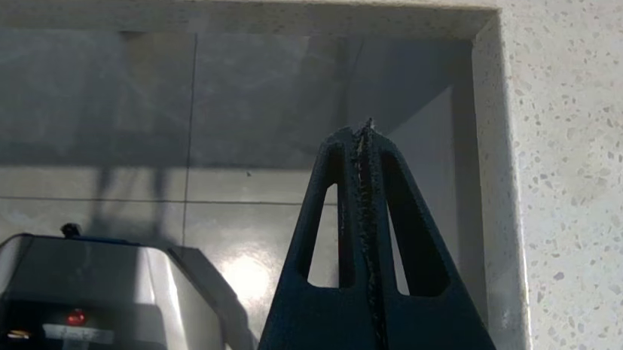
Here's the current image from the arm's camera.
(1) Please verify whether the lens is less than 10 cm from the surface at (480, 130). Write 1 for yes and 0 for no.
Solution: 0
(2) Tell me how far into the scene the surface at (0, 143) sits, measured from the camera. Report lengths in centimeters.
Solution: Approx. 104.3 cm
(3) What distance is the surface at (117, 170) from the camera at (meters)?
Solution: Approx. 1.045 m
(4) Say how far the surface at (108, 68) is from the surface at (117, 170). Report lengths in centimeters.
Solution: Approx. 23.9 cm
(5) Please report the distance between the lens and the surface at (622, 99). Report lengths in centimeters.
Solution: Approx. 23.4 cm
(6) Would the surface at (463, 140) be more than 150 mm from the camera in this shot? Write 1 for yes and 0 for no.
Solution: 1
